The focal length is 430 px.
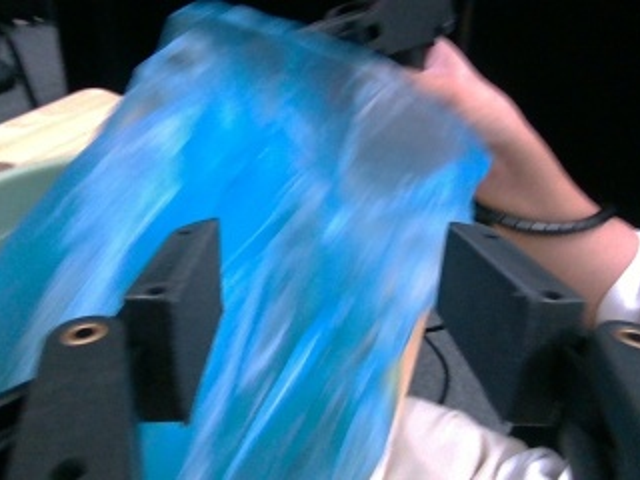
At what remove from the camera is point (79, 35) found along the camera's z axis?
51.29 inches

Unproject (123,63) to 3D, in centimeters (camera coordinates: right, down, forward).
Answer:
(-64.2, -57.8, 136.1)

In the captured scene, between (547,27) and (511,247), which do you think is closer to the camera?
(511,247)

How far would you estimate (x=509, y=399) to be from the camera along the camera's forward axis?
0.259 ft

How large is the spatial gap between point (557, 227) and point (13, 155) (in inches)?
23.34

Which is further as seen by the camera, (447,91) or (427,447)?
(427,447)

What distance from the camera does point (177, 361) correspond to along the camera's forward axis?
0.073 metres

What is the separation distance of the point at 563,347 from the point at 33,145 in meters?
0.629

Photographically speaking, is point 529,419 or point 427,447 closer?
point 529,419

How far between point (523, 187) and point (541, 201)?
0.022 m

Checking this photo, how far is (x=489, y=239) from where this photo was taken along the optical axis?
96mm

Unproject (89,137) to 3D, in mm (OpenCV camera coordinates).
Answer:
(-316, -141, 569)

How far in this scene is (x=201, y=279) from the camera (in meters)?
0.087

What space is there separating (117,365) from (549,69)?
3.336 ft

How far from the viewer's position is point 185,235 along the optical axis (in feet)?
0.314

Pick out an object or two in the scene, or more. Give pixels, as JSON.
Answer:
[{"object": "bag", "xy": [269, 231]}]

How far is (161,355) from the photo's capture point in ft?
0.238

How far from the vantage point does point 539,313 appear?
0.239 feet
